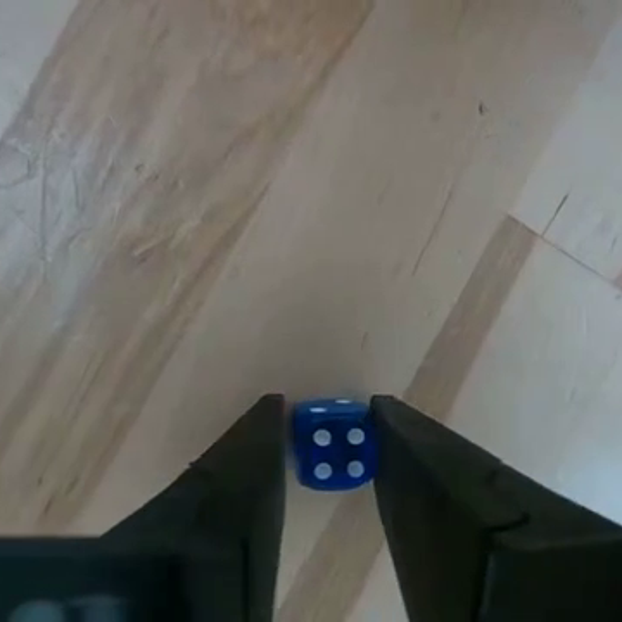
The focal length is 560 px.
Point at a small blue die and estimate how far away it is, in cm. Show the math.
Location: (334, 431)
Edges: (334, 399), (334, 489)
Size in the image = 489 - 399 = 90 px
Actual size: about 1.7 cm
Depth = focal length * actual size / size in the image = 560 * 1.7 / 90 = 10.6 cm
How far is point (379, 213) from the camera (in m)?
0.108
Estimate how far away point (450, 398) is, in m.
0.113
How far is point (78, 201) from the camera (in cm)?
10.1
